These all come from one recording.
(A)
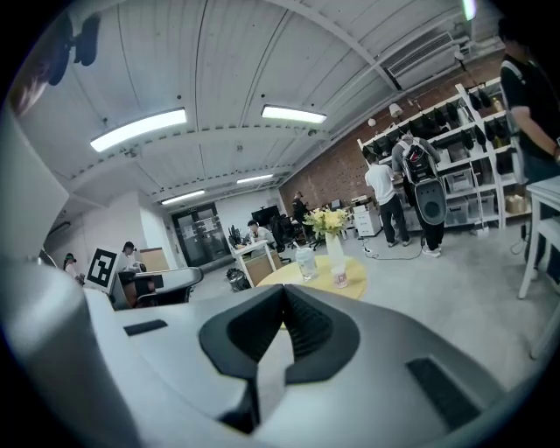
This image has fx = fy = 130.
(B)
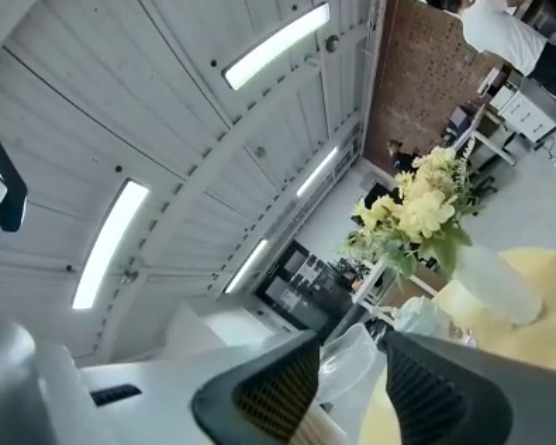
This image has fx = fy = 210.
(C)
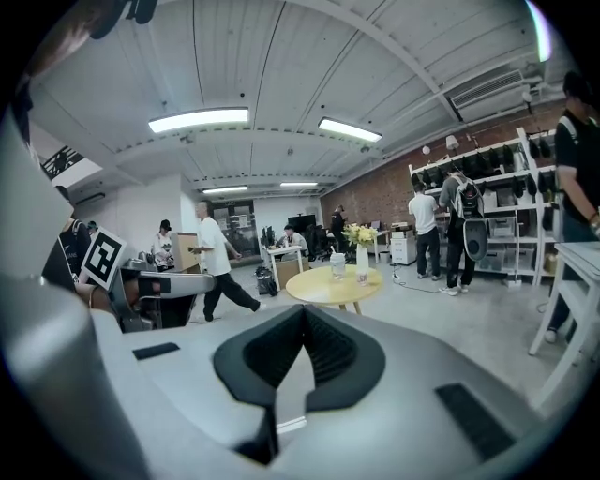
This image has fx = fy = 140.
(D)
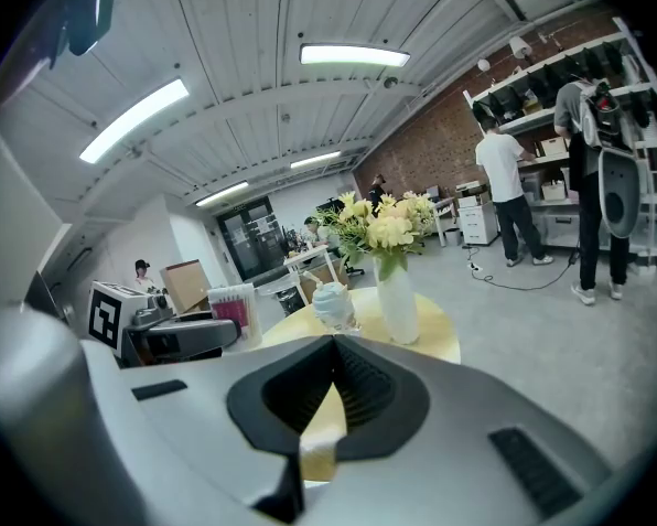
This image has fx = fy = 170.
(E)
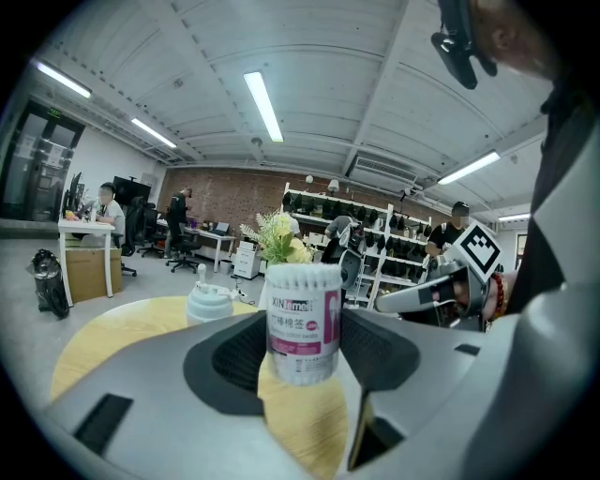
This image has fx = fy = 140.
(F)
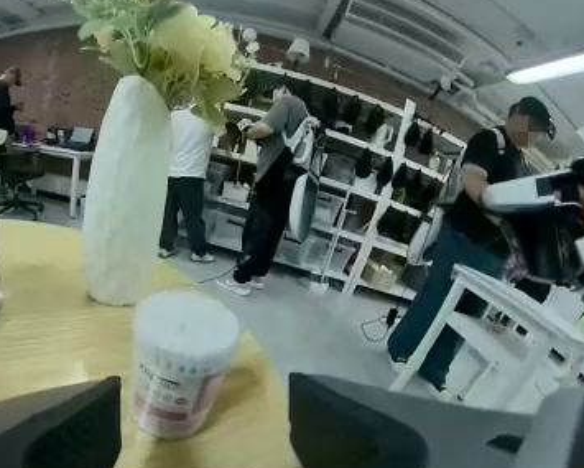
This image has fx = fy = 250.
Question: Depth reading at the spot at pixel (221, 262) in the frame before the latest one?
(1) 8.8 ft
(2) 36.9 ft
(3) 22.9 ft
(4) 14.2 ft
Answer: (1)

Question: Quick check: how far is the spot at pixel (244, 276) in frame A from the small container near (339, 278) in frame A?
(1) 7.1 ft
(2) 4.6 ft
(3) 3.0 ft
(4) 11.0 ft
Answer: (1)

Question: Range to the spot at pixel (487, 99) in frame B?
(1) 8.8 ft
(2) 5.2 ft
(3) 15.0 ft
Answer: (2)

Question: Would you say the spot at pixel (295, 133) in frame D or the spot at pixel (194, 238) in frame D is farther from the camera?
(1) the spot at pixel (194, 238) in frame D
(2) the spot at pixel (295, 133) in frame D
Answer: (1)

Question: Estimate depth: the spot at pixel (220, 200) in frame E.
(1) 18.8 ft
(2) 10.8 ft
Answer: (2)

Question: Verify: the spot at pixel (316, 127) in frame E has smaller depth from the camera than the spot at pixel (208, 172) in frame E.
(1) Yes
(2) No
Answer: (1)

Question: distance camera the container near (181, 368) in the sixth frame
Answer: 0.3 ft

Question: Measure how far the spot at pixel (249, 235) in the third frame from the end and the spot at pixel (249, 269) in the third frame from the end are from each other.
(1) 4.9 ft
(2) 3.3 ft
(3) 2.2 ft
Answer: (2)

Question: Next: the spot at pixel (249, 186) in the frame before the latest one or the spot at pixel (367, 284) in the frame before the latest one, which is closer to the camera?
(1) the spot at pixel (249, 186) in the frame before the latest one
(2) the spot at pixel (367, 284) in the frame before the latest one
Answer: (2)

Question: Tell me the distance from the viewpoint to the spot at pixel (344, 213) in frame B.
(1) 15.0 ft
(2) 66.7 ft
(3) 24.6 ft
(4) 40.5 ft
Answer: (1)

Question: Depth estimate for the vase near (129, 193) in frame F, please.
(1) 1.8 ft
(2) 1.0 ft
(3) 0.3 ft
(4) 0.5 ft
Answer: (4)

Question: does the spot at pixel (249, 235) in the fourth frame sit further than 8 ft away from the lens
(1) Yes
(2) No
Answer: (1)

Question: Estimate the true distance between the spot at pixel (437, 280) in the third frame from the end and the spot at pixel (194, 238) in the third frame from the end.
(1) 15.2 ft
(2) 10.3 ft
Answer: (1)

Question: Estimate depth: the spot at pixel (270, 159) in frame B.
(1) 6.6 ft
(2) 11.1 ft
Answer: (2)

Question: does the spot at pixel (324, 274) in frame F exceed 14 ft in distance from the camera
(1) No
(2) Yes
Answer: (1)

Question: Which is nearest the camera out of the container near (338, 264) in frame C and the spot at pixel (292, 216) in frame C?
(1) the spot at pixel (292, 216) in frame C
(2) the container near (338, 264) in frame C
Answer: (2)

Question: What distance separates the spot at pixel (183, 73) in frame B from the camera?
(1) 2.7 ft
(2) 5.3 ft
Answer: (2)

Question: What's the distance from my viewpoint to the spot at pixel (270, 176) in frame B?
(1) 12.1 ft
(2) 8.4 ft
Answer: (1)

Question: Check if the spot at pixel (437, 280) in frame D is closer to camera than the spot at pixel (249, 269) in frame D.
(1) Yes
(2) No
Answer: (1)

